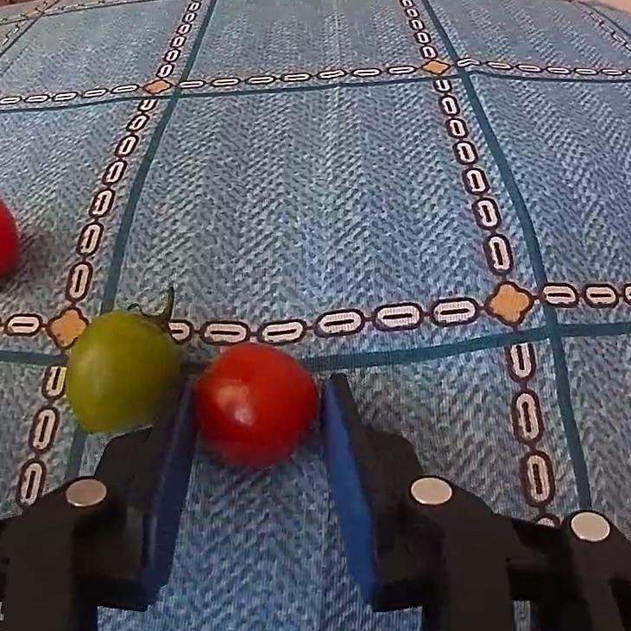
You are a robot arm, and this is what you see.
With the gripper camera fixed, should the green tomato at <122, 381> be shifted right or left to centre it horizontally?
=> right
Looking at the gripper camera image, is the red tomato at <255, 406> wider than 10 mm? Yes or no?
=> yes
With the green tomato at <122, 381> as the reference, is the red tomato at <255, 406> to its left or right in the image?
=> right
